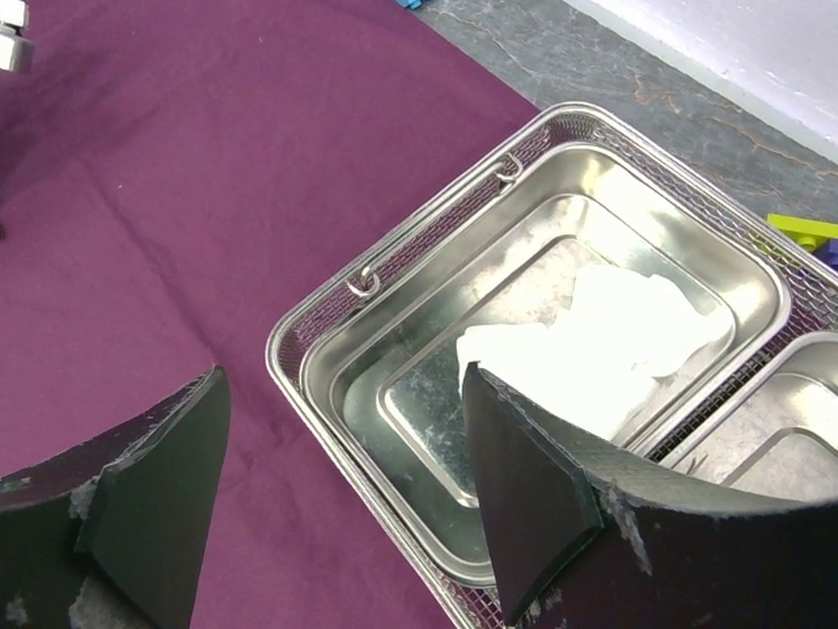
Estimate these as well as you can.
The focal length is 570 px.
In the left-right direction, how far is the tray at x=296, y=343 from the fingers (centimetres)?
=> left by 2.9
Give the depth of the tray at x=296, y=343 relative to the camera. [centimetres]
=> 31.8
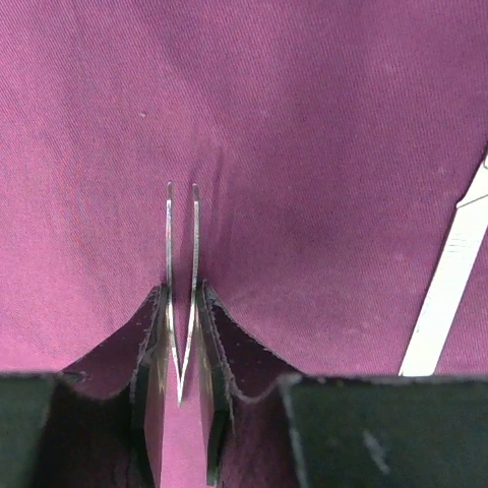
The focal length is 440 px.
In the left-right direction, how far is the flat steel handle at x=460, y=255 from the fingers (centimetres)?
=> right by 8.2
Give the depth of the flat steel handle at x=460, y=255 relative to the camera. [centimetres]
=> 12.9
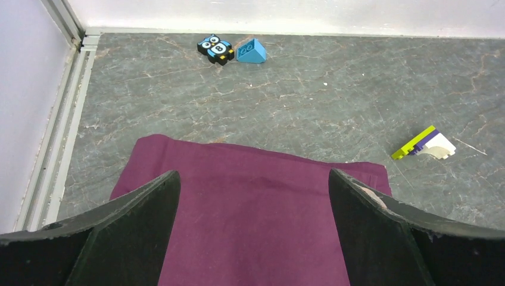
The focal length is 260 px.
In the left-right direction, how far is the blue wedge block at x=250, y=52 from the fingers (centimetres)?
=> left by 0.8
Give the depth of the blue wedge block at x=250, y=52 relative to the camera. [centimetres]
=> 52.1
